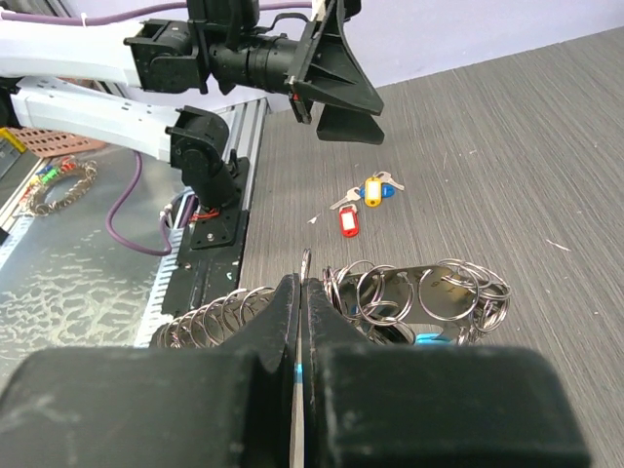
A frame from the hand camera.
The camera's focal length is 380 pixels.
depth of the surface at [193, 19]: 393mm.
straight-line distance the surface at [193, 19] to the surface at [43, 80]: 232mm.
the surface at [43, 80] or the surface at [606, 420] in front: The surface at [606, 420].
camera-to-surface at [353, 127] distance: 426mm.
the surface at [565, 193] depth estimate: 452mm.
farther object (the surface at [509, 175] | the surface at [394, 82]): The surface at [394, 82].
